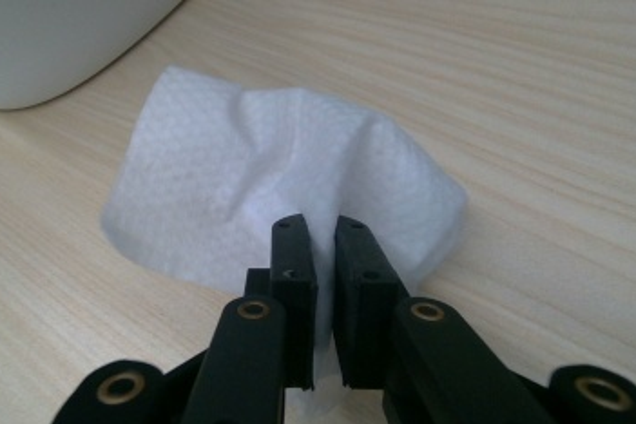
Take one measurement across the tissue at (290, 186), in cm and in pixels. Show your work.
Actual size ≈ 7.0 cm
Edge pixels: (220, 289), (348, 102)
Size in pixels = √((348 − 220)² + (289 − 102)²) = 227 px
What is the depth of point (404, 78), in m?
0.15
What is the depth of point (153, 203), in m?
0.12
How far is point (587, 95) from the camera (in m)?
0.14
